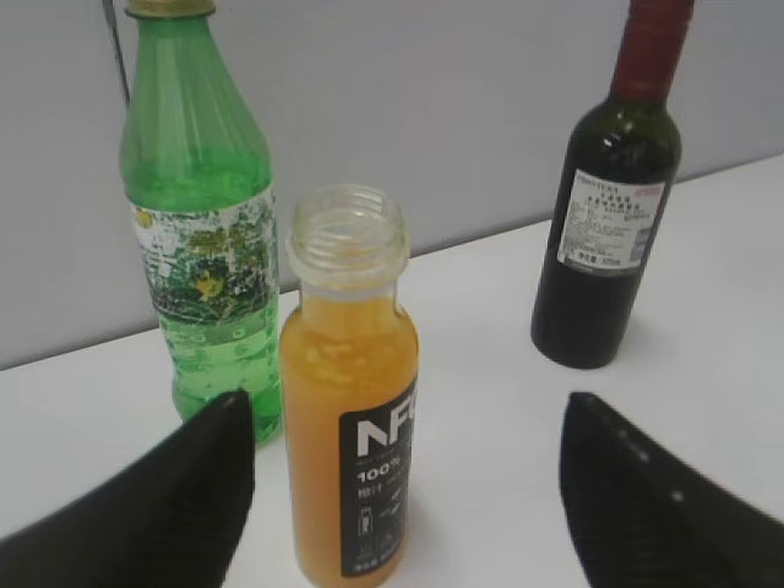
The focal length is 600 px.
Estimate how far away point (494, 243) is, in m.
0.515
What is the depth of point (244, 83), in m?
0.355
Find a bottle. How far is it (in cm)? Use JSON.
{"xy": [625, 143], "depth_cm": 32.4}
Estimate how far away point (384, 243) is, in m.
0.177
